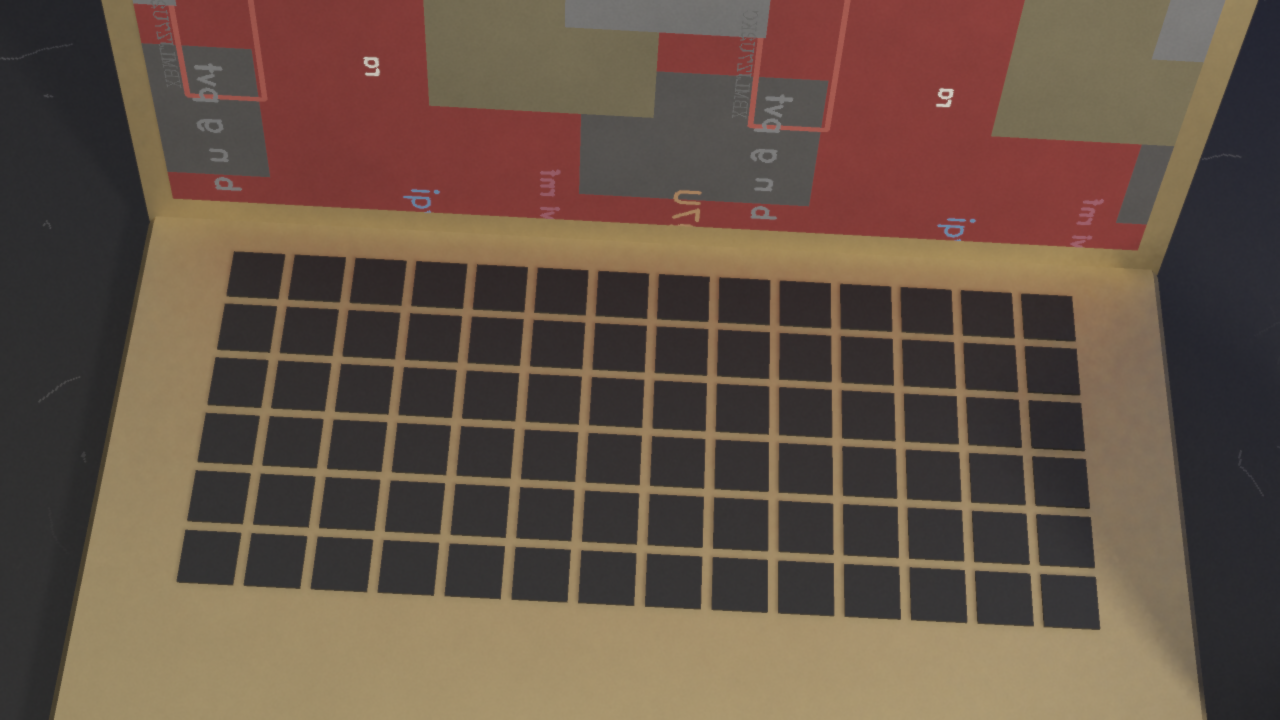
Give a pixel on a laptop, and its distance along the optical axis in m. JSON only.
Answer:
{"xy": [649, 362], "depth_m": 0.572}

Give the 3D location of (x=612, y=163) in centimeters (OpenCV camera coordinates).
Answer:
(-0.8, -6.0, 56.7)

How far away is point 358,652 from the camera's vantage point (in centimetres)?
52.3

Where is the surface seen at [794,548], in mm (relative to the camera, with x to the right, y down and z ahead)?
(45, 55, 542)

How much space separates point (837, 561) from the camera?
54.2cm

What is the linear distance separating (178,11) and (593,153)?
0.13 m

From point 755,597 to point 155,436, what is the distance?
7.20 inches

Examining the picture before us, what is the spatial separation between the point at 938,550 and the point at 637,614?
0.09 meters

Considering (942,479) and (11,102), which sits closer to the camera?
(942,479)

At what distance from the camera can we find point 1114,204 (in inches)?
22.55

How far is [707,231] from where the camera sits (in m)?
0.59

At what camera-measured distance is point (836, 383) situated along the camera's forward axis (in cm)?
57.0

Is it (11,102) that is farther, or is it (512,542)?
(11,102)

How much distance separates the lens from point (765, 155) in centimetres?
56.2

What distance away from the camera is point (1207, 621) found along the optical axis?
54.9 centimetres

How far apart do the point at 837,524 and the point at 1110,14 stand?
0.537ft

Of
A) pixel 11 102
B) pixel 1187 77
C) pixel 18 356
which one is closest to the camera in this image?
pixel 1187 77

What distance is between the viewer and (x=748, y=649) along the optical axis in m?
0.53
